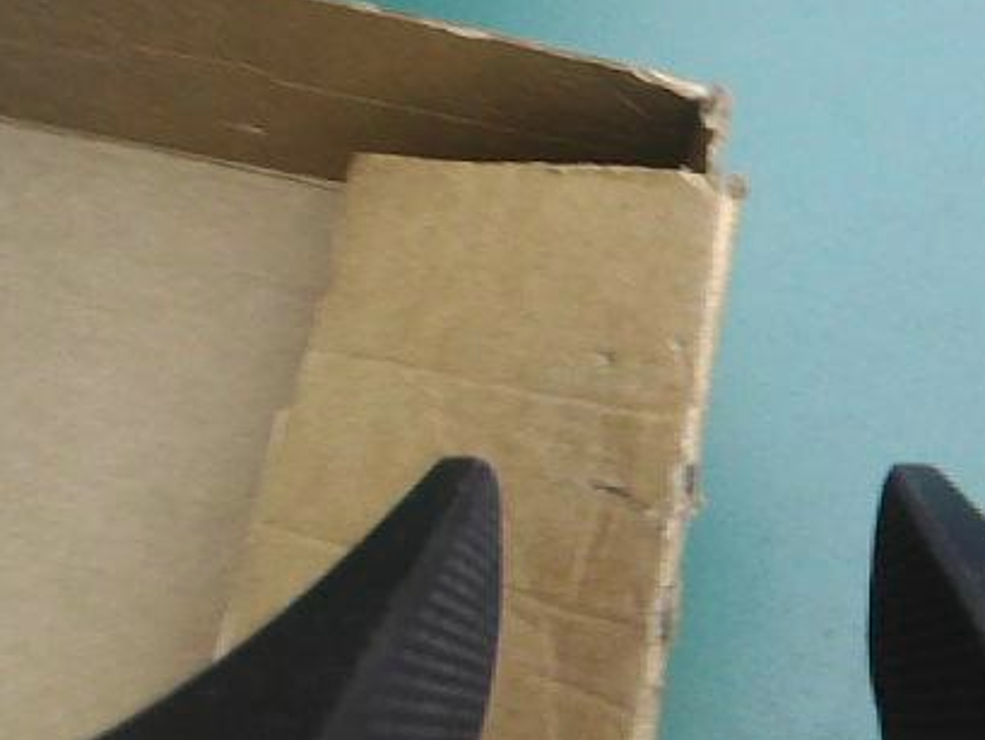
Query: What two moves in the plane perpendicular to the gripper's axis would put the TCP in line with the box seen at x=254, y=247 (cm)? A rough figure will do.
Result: Go 11 centimeters left and 4 centimeters down.
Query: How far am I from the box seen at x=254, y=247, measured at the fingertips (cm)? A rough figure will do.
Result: It's 22 centimeters.
